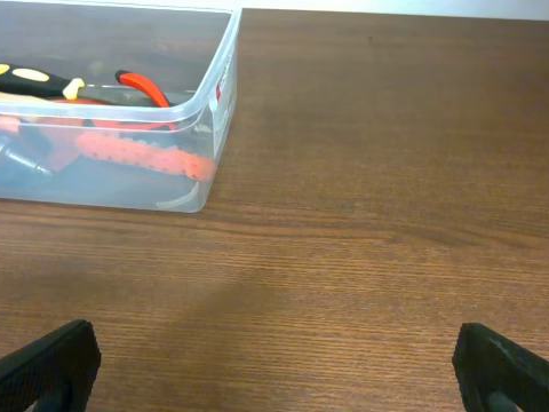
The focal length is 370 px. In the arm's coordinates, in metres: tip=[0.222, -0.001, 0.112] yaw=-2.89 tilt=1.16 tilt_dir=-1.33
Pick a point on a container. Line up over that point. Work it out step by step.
Container: pixel (79, 152)
Where the gripper would land: below the picture
Offset right in the picture: about -0.123 m
Offset up in the picture: about 0.142 m
Picture right, in the arm's axes = (cos(yaw), sin(yaw)) = (cos(-2.89), sin(-2.89)) = (-0.969, -0.249)
Picture up, in the arm's axes = (-sin(yaw), cos(yaw)) = (0.249, -0.969)
Move = offset right * picture right + offset up * picture up = -0.123 * (-0.969, -0.249) + 0.142 * (0.249, -0.969) = (0.155, -0.107) m
New position = tip + move = (0.222, -0.001) + (0.155, -0.107) = (0.377, -0.108) m
Distance to move = sqrt(0.155^2 + (-0.107)^2) = 0.188 m
Lined up already (within 0.02 m)? 0.188 >= 0.02, so no
